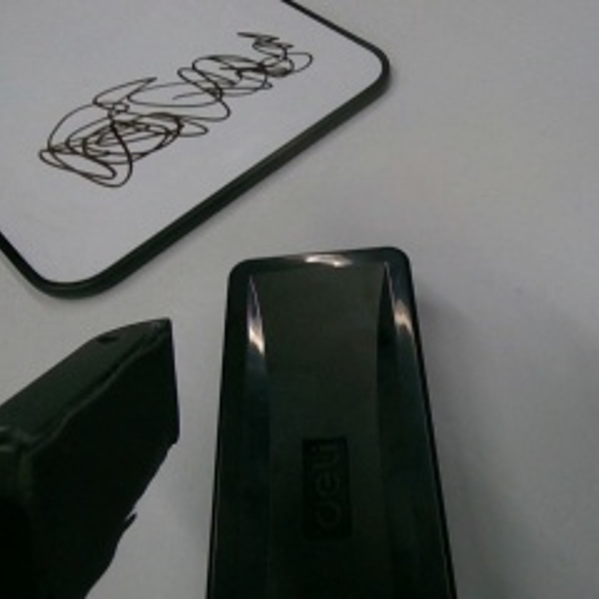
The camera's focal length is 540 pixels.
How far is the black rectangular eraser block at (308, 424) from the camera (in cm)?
12.6
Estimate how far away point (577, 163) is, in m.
0.20
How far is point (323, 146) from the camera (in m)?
0.21
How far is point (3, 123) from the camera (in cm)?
21.6
